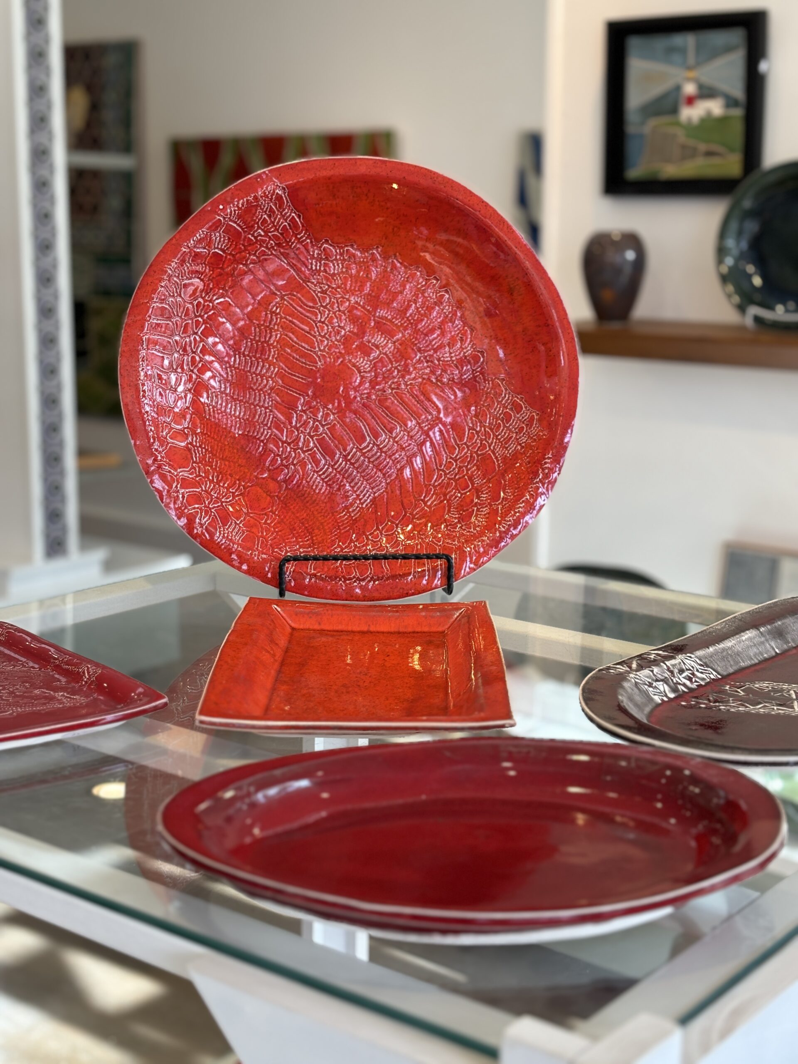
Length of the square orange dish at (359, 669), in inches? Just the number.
9
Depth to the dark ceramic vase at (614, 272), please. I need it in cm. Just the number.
283
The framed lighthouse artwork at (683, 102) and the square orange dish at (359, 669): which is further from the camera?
framed lighthouse artwork
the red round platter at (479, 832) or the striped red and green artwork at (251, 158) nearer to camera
red round platter
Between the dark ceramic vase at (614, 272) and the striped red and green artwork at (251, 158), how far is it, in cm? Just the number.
215
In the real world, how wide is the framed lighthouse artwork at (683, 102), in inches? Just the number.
11
